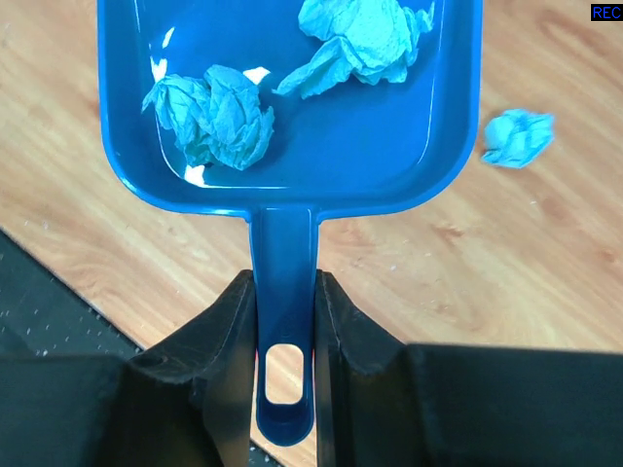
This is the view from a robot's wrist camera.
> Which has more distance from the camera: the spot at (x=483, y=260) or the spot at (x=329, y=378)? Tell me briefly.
The spot at (x=483, y=260) is farther.
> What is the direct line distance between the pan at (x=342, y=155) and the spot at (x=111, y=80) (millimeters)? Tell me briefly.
Close to 80 mm.
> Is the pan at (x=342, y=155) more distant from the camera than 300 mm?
No
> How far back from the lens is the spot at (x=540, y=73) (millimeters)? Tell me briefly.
297 mm or so.
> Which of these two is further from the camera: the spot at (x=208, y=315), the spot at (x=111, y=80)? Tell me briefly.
Looks like the spot at (x=111, y=80).
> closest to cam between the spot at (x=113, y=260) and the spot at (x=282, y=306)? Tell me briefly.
It's the spot at (x=282, y=306).
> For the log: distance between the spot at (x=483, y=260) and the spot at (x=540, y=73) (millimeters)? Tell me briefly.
About 136 mm apart.
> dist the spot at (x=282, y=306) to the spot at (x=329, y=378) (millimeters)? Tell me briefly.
Approximately 45 mm.
